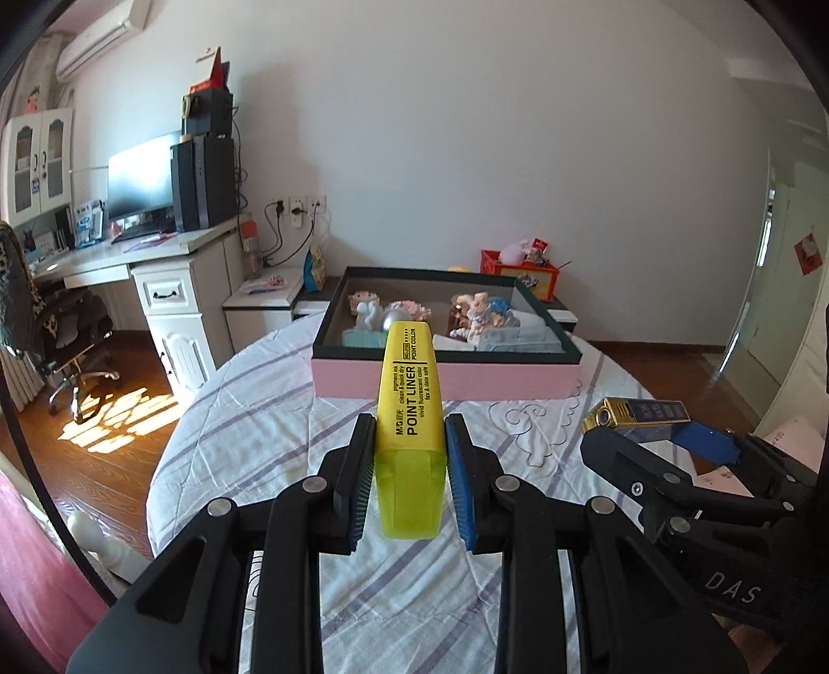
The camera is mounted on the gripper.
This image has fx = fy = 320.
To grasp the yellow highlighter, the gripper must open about 0.024 m.
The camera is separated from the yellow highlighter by 0.108 m.
